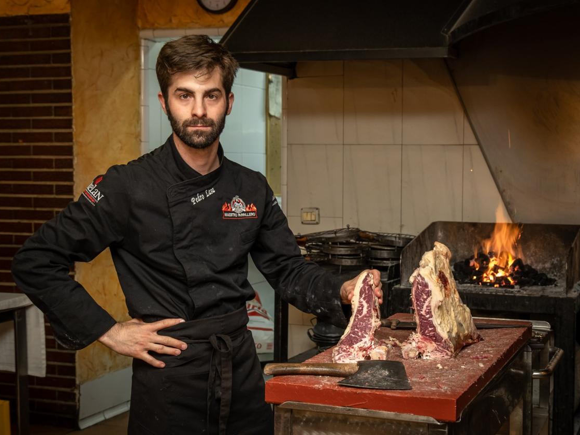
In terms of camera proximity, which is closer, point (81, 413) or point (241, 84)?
point (81, 413)

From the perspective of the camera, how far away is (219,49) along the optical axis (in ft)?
7.88

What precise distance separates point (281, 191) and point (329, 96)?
0.72m

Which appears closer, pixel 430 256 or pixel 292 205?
pixel 430 256

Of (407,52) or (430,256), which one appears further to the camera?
(407,52)

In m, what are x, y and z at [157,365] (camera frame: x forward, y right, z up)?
(2.32, -0.40, -0.45)

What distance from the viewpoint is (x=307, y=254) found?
14.9 ft

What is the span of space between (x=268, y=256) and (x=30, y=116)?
2.90 m

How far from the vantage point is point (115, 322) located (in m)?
2.35

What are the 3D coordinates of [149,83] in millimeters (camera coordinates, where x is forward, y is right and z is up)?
(5412, -992, 952)

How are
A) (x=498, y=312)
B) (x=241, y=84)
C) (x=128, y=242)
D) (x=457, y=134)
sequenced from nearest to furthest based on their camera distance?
1. (x=128, y=242)
2. (x=498, y=312)
3. (x=457, y=134)
4. (x=241, y=84)

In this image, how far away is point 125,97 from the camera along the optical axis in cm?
527

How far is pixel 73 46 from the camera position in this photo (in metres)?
4.80

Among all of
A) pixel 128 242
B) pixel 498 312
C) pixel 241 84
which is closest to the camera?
pixel 128 242

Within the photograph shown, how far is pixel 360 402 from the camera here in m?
1.91

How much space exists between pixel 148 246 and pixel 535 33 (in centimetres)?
269

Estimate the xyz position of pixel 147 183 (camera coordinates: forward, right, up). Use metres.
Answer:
(2.40, -0.45, 0.11)

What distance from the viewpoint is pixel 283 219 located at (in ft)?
8.91

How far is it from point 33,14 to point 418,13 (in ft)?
8.07

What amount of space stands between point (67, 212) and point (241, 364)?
2.45ft

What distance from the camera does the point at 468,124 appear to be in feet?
15.7

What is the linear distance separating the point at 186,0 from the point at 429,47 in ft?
6.77

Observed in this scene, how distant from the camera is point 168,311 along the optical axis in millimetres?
2365
